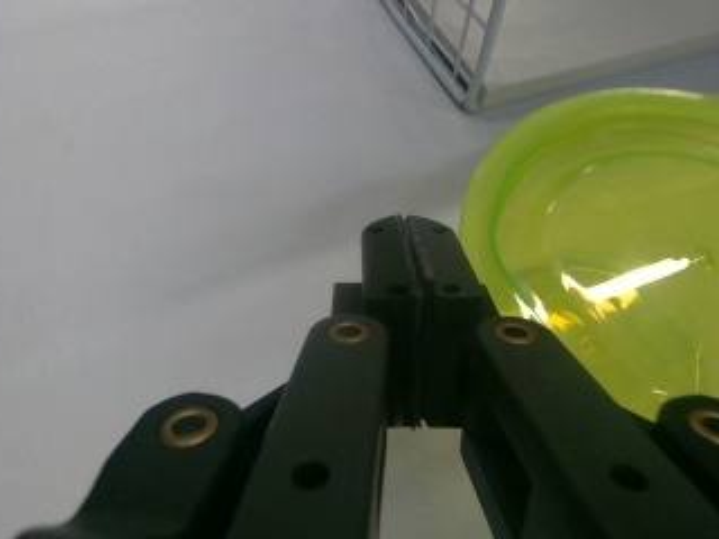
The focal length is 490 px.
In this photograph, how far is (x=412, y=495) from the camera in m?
0.135

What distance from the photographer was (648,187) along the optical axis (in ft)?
0.529

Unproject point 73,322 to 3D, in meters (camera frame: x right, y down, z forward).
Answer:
(-0.091, 0.017, 0.156)

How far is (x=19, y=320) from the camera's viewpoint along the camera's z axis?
0.156 meters

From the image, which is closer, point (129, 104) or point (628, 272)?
point (628, 272)

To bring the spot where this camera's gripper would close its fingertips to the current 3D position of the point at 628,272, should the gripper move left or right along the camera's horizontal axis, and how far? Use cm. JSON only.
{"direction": "right", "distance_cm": 7.7}

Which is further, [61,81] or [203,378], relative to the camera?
[61,81]

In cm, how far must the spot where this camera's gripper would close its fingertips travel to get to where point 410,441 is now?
5.7

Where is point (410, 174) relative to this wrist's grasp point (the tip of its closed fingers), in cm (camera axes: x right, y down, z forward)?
(0.7, -4.0, 8.1)

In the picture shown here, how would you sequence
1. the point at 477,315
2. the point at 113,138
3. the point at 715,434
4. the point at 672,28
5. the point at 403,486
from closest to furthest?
the point at 715,434 < the point at 477,315 < the point at 403,486 < the point at 113,138 < the point at 672,28

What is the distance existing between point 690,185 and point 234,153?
0.544 ft

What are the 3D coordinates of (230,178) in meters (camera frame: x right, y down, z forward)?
(-0.049, -0.035, 0.188)

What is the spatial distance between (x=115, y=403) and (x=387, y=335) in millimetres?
104

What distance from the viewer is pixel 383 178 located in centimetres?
19.0

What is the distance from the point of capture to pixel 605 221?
0.527ft

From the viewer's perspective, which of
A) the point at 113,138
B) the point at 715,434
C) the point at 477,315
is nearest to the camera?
the point at 715,434

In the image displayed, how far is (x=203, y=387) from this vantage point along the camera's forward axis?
14.8 centimetres

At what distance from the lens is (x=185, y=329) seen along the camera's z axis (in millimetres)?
156

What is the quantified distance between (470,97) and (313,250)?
0.097 m

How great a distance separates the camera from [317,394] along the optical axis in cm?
6.5

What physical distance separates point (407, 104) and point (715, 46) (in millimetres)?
158

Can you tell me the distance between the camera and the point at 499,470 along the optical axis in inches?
2.86

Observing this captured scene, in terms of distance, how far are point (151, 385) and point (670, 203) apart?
177 millimetres

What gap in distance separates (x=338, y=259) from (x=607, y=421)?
0.397ft

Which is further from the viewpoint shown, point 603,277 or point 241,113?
point 241,113

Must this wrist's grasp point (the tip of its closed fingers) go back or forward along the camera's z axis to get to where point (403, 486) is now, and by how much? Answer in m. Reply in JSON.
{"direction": "forward", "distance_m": 0.025}

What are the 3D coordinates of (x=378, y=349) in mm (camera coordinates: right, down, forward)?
(3, 12, 74)
